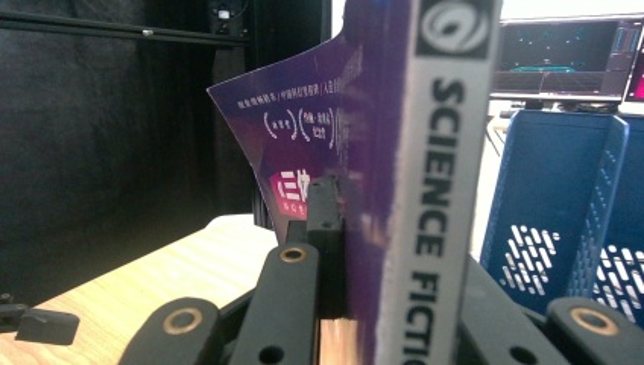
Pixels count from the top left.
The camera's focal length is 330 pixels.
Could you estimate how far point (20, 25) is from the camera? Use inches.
33.4 inches
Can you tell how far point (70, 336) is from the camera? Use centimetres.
27.6 centimetres
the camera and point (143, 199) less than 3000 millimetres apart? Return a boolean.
true
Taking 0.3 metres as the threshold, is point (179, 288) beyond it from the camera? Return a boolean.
true
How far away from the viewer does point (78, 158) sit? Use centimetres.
106.5 centimetres
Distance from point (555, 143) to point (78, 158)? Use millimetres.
1263 millimetres
